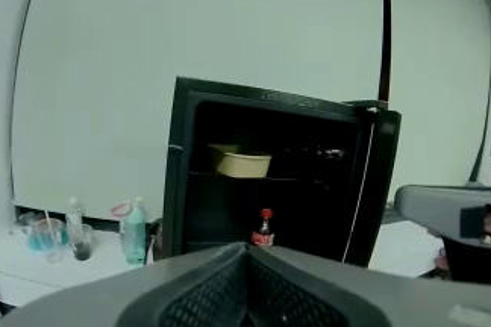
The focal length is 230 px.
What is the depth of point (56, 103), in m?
0.765
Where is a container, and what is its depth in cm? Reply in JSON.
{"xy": [237, 162], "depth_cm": 44.7}
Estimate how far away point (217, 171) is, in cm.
48.1
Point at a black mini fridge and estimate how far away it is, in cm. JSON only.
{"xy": [323, 186], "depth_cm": 49.8}
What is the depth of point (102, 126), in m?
0.814
